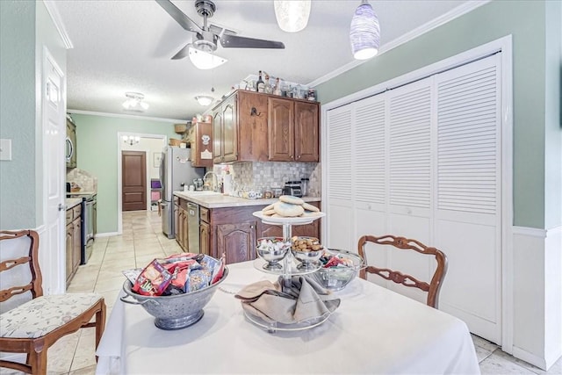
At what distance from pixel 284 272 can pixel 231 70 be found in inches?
119

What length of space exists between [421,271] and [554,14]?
2.03 metres

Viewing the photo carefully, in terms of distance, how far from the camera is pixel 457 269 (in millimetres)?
2133

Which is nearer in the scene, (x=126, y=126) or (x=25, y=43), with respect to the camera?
(x=25, y=43)

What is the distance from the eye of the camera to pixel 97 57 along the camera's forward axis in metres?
2.94

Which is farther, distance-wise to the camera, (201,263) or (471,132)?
(471,132)

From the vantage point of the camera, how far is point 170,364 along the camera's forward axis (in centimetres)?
63

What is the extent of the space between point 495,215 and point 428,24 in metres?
1.64

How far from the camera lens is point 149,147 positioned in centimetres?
951

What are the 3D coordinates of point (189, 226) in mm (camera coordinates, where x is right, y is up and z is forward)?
(-1286, -542, 3768)

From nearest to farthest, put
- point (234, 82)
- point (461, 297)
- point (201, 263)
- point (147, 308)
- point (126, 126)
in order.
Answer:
1. point (147, 308)
2. point (201, 263)
3. point (461, 297)
4. point (234, 82)
5. point (126, 126)

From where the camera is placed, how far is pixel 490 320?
1.95 meters

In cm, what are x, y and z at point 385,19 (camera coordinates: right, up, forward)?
(87, 139, 223)

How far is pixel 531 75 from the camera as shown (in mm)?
1724

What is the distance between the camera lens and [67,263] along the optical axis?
293 cm

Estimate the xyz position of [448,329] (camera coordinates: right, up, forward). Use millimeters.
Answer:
(500, -425, 803)

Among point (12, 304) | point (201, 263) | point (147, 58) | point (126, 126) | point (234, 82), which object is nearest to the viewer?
point (201, 263)

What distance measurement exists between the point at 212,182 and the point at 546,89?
4.58 meters

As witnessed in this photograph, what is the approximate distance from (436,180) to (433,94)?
731 mm

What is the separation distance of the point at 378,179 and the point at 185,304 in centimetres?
245

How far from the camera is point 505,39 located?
6.00 feet

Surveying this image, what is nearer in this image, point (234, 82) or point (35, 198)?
point (35, 198)

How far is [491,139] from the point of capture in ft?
6.29
